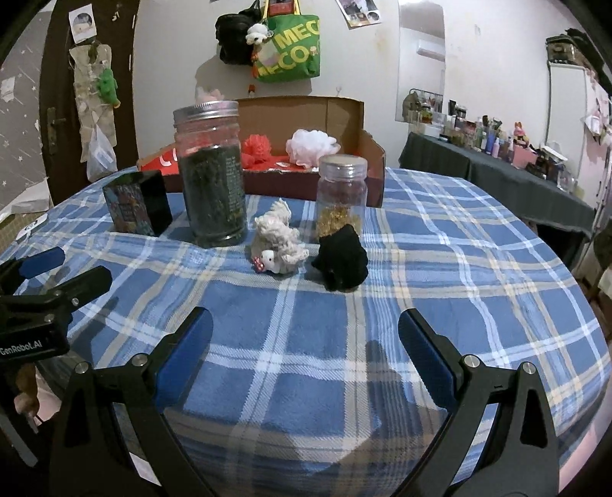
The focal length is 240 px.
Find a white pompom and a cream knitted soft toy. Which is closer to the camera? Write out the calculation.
White pompom: at (312, 142), depth: about 40.6 cm
Cream knitted soft toy: at (279, 244), depth: about 17.1 cm
Compare the depths: 17.1 < 40.6
Closer to the camera: cream knitted soft toy
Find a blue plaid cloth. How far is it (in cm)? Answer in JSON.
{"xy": [439, 267], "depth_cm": 18.1}
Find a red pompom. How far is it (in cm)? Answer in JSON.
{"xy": [255, 145], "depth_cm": 42.2}
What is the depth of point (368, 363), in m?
0.116
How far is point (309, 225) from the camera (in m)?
0.247
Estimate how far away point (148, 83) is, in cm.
108.4
